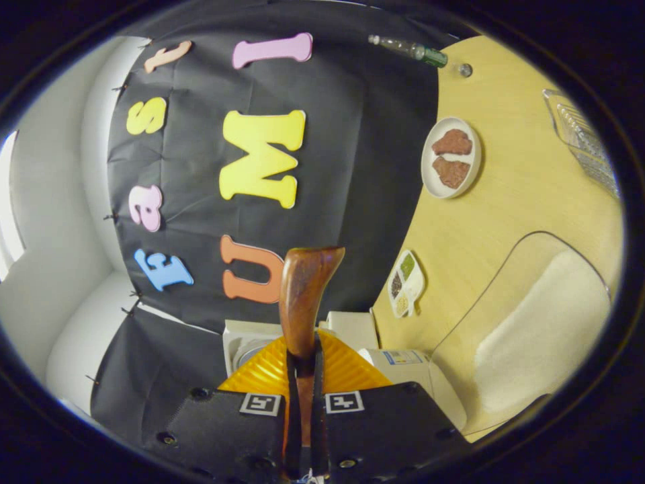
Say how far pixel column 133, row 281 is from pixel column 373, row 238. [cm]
approx 108.1 cm

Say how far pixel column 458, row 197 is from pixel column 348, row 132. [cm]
approx 38.0 cm

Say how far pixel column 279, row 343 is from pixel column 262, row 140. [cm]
approx 67.9 cm

